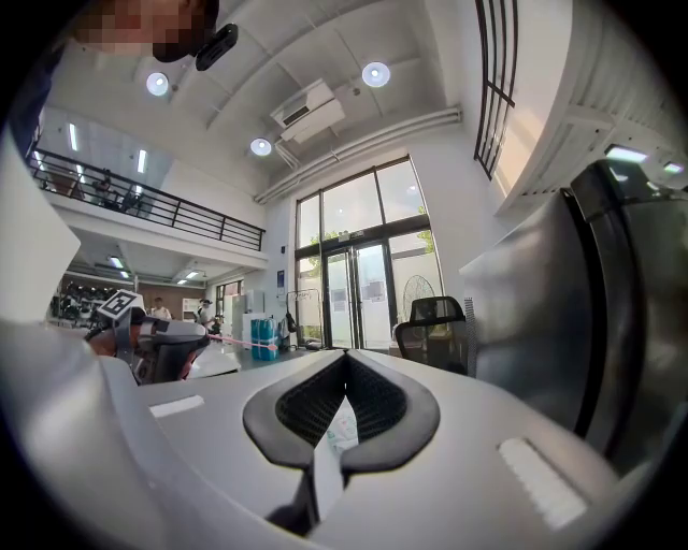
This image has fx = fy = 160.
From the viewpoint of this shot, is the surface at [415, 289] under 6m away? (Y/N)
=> Y
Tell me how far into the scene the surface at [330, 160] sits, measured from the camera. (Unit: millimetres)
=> 3636mm.
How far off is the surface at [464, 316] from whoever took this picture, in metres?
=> About 0.864m from the camera.
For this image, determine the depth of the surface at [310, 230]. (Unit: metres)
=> 4.398m.
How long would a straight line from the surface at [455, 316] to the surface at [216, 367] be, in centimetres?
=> I'd say 167.2cm.
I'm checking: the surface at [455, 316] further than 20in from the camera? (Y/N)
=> Y
